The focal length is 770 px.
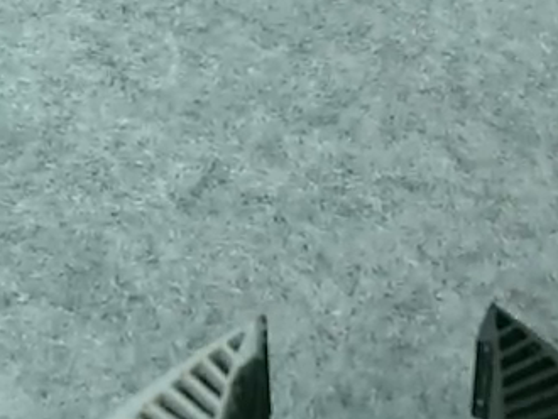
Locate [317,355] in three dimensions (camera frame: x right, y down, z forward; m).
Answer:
(0.009, 0.036, 0.190)

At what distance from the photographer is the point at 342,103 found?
217 mm

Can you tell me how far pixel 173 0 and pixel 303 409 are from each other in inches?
4.74

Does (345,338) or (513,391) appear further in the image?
(345,338)

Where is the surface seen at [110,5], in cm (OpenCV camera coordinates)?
(-4.7, -5.7, 22.1)

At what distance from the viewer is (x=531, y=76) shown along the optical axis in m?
0.229

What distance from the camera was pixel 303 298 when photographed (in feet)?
0.637

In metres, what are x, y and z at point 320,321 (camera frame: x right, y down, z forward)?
(0.010, 0.028, 0.193)

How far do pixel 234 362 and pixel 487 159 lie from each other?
0.404 ft

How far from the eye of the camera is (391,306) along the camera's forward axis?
7.73 inches

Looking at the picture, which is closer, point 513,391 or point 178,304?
point 513,391

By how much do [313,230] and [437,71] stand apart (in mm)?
65

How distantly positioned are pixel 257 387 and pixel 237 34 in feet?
0.409

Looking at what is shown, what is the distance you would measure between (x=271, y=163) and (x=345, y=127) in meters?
0.024

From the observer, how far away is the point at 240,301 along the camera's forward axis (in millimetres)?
192

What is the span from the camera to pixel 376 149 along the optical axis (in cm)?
21.2

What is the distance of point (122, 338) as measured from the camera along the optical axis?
0.186m

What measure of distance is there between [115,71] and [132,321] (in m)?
0.069

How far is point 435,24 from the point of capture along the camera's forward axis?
233 millimetres

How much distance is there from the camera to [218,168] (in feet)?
0.671

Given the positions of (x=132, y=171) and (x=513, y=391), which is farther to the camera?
(x=132, y=171)
